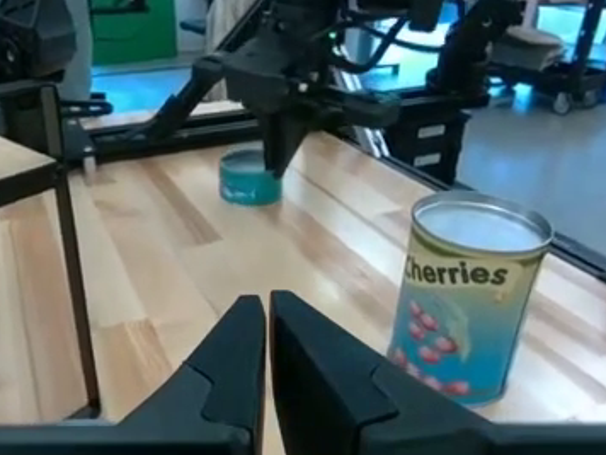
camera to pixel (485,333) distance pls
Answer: Roughly 29.5 cm
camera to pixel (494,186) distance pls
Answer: Roughly 263.2 cm
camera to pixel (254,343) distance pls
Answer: Roughly 8.1 cm
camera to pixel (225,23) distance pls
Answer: Roughly 260.7 cm
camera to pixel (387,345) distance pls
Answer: Roughly 35.9 cm
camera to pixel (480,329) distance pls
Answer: Roughly 29.3 cm
